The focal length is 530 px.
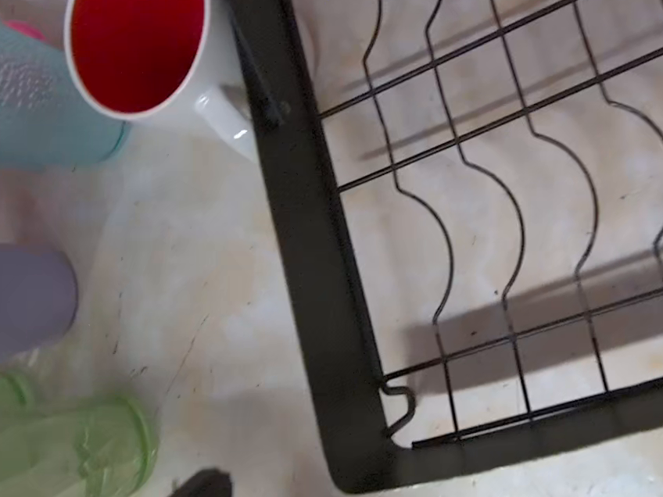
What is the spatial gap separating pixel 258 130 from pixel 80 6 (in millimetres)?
114

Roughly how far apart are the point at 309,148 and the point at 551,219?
116mm

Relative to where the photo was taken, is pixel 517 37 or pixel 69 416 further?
pixel 69 416

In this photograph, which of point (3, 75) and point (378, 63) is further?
point (3, 75)

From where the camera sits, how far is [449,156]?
0.256m

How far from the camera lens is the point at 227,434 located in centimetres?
34.7

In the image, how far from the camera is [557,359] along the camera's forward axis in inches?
9.30

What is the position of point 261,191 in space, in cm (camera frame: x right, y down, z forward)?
(-3.7, -3.3, 33.3)

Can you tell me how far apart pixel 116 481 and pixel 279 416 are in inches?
3.91

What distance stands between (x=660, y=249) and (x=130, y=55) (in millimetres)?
281

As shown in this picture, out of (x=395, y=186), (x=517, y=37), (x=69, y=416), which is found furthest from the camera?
(x=69, y=416)

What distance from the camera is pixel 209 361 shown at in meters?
0.355

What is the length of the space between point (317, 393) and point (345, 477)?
36 mm

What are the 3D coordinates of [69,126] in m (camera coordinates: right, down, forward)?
(-0.143, -0.067, 0.353)

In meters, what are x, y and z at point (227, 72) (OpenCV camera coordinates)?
(-0.044, -0.075, 0.257)

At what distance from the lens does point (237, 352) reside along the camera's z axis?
0.343 meters

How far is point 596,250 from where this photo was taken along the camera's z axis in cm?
22.1

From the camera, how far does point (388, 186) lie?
11.03 inches

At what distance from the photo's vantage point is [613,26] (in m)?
0.206

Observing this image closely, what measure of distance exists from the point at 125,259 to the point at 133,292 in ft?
0.070

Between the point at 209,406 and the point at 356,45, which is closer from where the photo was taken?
the point at 356,45

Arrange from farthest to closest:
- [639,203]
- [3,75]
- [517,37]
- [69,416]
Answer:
[69,416]
[3,75]
[517,37]
[639,203]

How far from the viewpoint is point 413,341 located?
0.912ft
